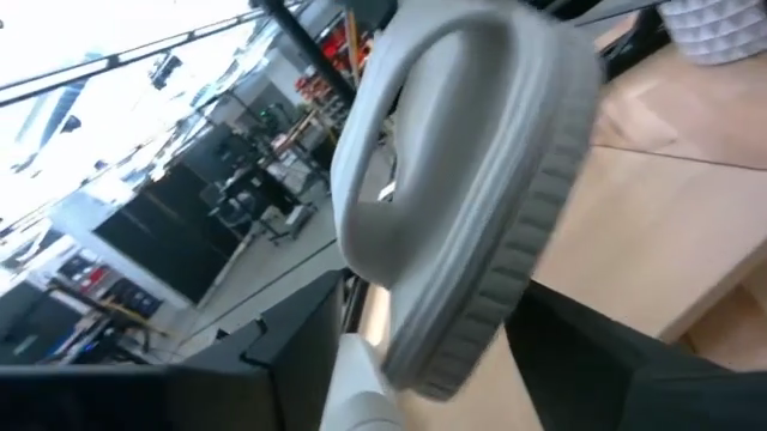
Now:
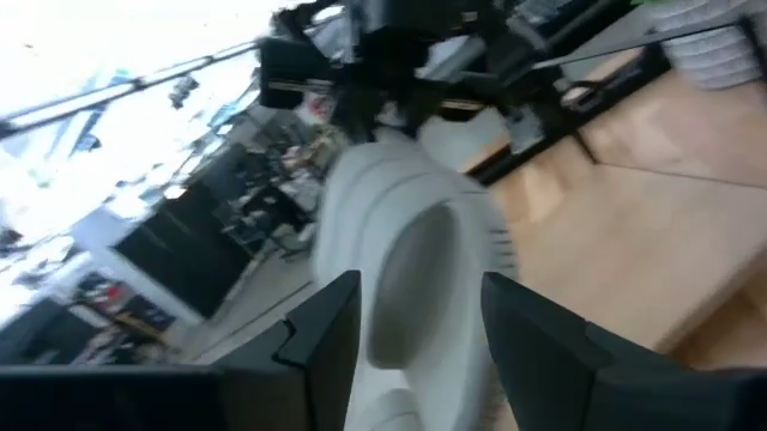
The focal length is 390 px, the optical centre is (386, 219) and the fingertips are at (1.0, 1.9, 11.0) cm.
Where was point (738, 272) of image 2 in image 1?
[739, 264]
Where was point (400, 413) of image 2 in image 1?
[368, 419]
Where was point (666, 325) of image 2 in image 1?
[667, 320]
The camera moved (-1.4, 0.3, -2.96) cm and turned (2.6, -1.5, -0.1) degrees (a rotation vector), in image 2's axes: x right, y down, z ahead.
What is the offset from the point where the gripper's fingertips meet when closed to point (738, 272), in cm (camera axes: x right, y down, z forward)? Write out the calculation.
Same point in image 1: (739, 264)
Lens distortion: small
Without the rotation = (739, 264) rotated by (-2.6, 1.5, 0.1) degrees = (760, 284)
Disparity in x = 760 − 738 = 22 px
Pixels from centre = 760 − 386 = 374 px
Depth = (focal length × move right − pixels from centre × move ahead) / disparity = (390 × (-1.4) − 374 × (-2.96)) / 22 = (-546 − (-1107.04)) / 22 = 561.04 / 22 = 25.5 cm
Right of the camera ≈ 23.4 cm
Down from the camera ≈ 3.6 cm
Offset = (right, down, depth) − fingertips = (23.4, 3.6, 25.5) − (1.0, 1.9, 11.0) = (22.4, 1.7, 14.5) cm
Would the fingertips close on that exact spot? no
